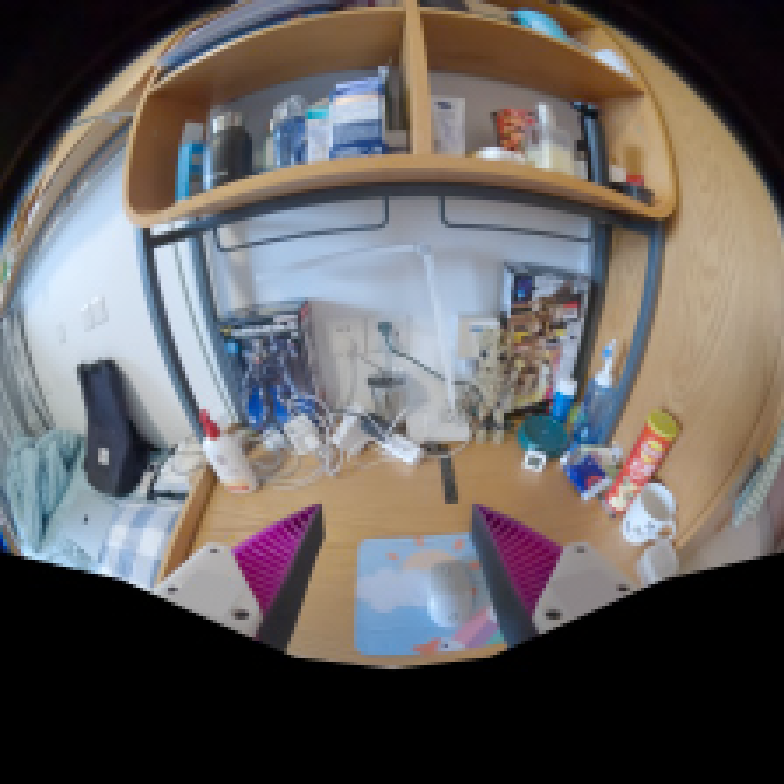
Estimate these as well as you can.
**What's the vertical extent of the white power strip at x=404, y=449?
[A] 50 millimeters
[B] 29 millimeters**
[A]

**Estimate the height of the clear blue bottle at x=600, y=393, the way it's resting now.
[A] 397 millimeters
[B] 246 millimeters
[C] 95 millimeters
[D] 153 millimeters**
[B]

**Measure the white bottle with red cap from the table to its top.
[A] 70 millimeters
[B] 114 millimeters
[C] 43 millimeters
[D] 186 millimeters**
[D]

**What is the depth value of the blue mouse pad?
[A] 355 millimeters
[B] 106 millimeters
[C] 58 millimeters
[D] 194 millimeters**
[A]

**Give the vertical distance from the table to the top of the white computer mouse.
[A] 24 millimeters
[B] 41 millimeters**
[B]

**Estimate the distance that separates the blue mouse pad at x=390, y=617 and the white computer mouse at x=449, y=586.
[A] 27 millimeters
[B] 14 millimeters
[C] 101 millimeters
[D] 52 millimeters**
[C]

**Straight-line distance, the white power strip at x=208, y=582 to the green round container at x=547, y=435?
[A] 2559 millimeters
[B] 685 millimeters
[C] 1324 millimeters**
[B]

